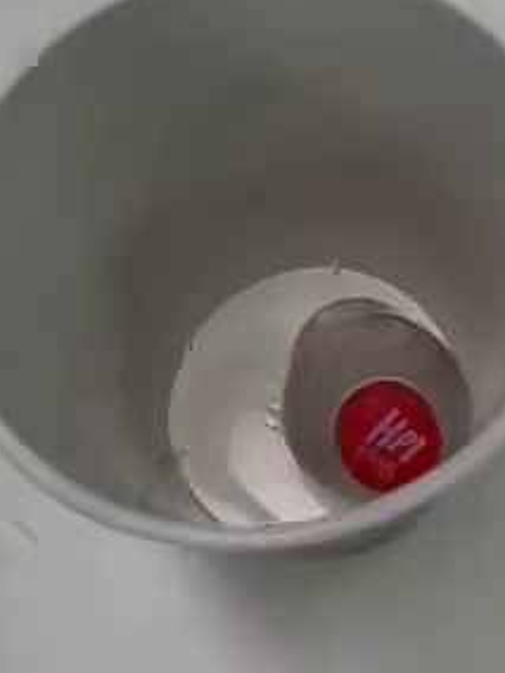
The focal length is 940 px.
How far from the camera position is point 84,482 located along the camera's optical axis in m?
0.28

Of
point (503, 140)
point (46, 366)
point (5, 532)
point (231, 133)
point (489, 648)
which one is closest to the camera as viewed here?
point (503, 140)

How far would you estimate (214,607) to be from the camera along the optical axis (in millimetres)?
474

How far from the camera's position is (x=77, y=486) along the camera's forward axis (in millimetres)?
268

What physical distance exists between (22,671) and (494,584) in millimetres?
231

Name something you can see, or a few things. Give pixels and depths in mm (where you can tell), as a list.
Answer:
- plastic bottle (382,425)
- gray bin (41,242): 358 mm

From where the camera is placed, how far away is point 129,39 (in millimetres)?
337

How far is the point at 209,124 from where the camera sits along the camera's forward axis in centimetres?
39.4

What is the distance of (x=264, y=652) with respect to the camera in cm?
46.3

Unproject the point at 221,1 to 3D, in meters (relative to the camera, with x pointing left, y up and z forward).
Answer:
(0.012, 0.125, 0.337)

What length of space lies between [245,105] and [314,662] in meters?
0.26

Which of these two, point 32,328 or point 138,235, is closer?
point 32,328

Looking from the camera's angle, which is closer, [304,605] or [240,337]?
[304,605]

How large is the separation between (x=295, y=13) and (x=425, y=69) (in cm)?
5.4

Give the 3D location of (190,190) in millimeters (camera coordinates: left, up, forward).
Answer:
(28, 68, 427)

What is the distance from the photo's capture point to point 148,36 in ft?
1.12

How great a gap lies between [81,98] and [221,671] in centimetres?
27.8

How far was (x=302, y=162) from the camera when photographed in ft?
1.40
